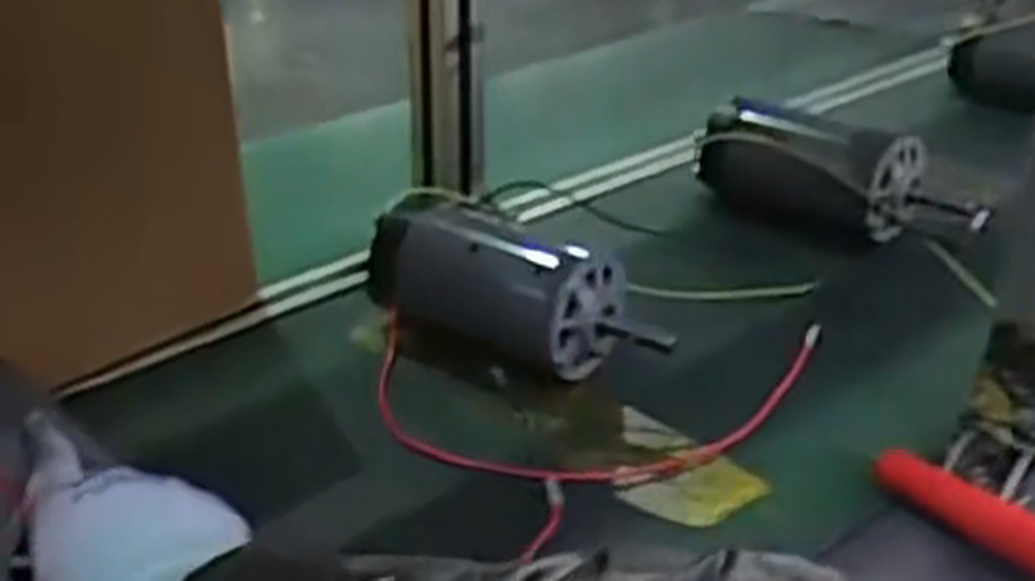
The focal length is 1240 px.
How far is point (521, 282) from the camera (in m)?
0.76
